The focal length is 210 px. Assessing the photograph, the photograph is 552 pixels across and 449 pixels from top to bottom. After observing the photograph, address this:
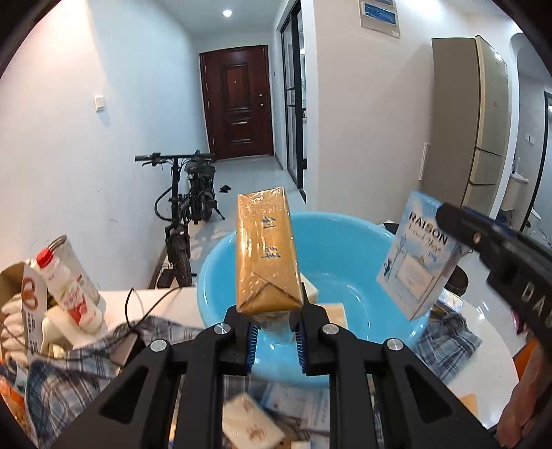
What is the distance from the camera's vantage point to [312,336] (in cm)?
7.7

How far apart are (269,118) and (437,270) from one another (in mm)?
3940

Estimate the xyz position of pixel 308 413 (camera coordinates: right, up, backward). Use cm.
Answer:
(3.5, -19.0, -16.1)

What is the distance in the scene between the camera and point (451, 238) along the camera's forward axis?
98 millimetres

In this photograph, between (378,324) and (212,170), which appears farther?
(212,170)

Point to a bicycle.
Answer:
[186,214]

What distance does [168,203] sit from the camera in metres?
1.652

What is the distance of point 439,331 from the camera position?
254 mm

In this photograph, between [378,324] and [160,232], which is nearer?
[378,324]

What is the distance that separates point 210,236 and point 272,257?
1.821m

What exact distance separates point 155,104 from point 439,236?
2.034 m

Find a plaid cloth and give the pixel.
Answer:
(69, 380)

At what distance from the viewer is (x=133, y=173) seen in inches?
45.53

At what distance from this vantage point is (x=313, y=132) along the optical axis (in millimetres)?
1288

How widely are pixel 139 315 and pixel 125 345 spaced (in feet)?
0.326

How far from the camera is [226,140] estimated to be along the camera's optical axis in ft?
11.726

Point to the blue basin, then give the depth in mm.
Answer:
(348,276), 369 mm

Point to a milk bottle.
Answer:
(69, 290)

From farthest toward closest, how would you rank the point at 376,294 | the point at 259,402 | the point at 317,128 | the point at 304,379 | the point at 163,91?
the point at 163,91, the point at 317,128, the point at 376,294, the point at 259,402, the point at 304,379

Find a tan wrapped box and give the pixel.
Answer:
[264, 251]

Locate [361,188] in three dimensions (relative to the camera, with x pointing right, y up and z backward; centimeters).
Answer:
(62.7, 32.8, -144.0)

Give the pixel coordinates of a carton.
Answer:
[27,304]

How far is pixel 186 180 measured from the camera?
2146mm
